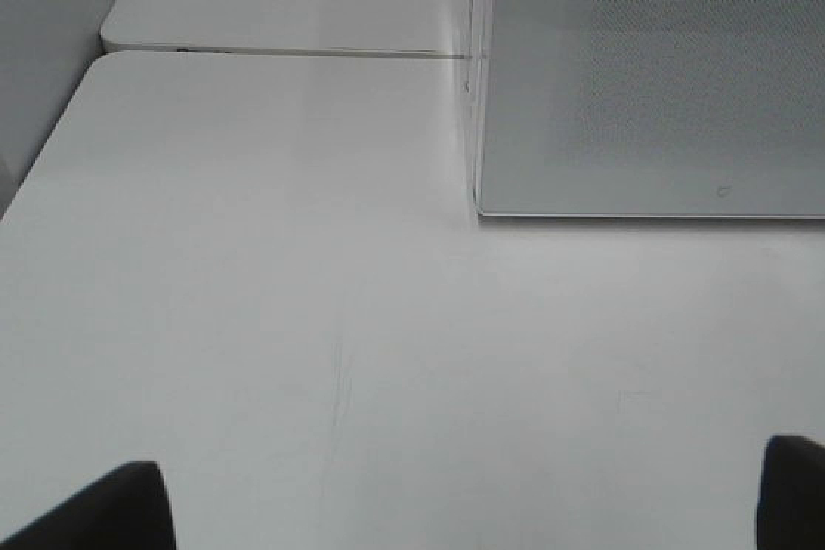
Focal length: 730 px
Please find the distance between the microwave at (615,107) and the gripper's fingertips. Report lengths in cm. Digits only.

40.3

